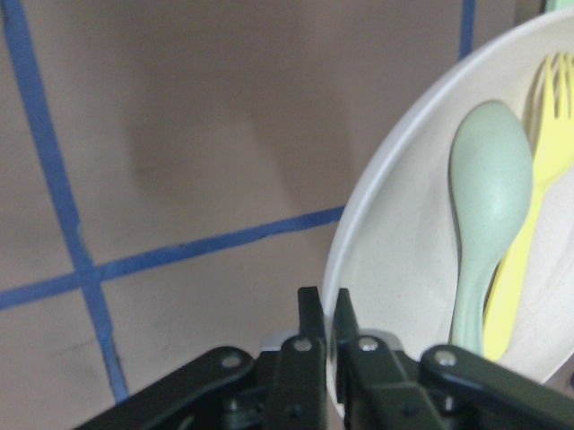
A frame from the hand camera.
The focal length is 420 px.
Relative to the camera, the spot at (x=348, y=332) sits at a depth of 4.8in.
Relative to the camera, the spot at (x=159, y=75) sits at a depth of 8.2in.
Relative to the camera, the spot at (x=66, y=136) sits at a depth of 8.0in.
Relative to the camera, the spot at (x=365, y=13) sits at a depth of 9.3in.
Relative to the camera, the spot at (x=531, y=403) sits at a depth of 3.5in.
